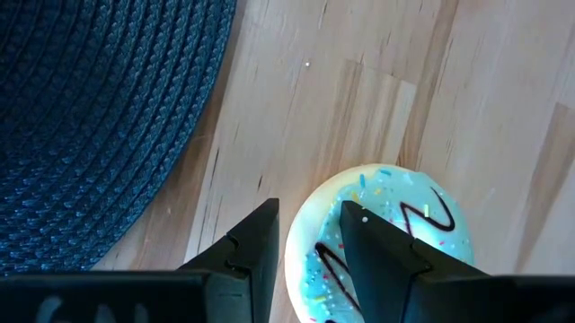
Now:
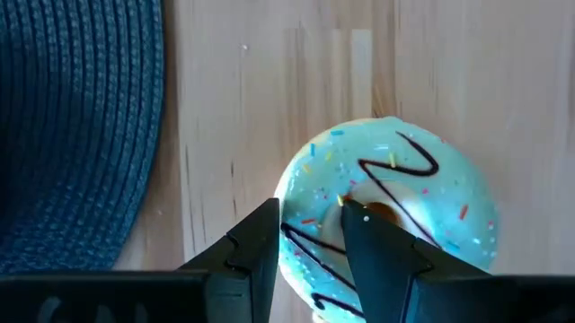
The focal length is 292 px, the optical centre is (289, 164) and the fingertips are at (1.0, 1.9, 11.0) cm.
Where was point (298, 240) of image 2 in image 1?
[331, 263]
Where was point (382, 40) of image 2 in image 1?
[422, 99]
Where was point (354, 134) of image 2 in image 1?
[399, 178]
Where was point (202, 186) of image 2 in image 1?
[225, 192]
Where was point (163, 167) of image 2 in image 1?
[189, 160]
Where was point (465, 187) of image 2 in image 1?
[467, 247]
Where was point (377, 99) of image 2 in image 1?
[405, 148]
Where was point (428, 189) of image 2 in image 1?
[444, 242]
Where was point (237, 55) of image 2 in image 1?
[298, 68]
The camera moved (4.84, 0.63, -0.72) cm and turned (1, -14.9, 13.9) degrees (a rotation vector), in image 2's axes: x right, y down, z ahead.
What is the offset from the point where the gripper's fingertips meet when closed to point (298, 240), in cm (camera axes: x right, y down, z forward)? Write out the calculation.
Match in image 1: (331, 263)
Lens distortion: small
Corrected for the turn = (331, 263) rotated by (-1, 14.9, -13.9) degrees = (440, 254)
Shift in x = 440 - 298 = 142 px
Pixels from centre = 440 - 289 = 151 px
Depth = (focal length * move right - pixels from centre * move ahead) / shift = (292 * 4.84 - 151 * (-0.72)) / 142 = (1413.28 - (-108.72)) / 142 = 1522 / 142 = 10.7 cm
Right of the camera = (x - centre x) * depth / focal length = (298 - 289) * 10.7 / 292 = 0.3 cm
Down from the camera = (y - centre y) * depth / focal length = (240 - 164) * 10.7 / 292 = 2.8 cm
From the fingertips = (right, down, depth) - fingertips = (0.3, 2.8, 10.7) - (1.0, 1.9, 11.0) = (-0.7, 0.9, -0.3) cm
Would the fingertips close on that exact spot? yes
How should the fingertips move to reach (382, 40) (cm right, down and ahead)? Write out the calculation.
Match in image 1: (422, 99)
Lens distortion: small
Corrected for the turn = (422, 99) rotated by (-1, 14.9, -13.9) degrees = (503, 49)
Shift in x = 503 - 382 = 121 px
Pixels from centre = 503 - 289 = 214 px
Depth = (focal length * move right - pixels from centre * move ahead) / shift = (292 * 4.84 - 214 * (-0.72)) / 121 = (1413.28 - (-154.08)) / 121 = 1567.36 / 121 = 13.0 cm
Right of the camera = (x - centre x) * depth / focal length = (382 - 289) * 13.0 / 292 = 4.1 cm
Down from the camera = (y - centre y) * depth / focal length = (40 - 164) * 13.0 / 292 = -5.5 cm
From the fingertips = (right, down, depth) - fingertips = (4.1, -5.5, 13.0) - (1.0, 1.9, 11.0) = (3.1, -7.4, 2.0) cm
Would the fingertips close on that exact spot? no
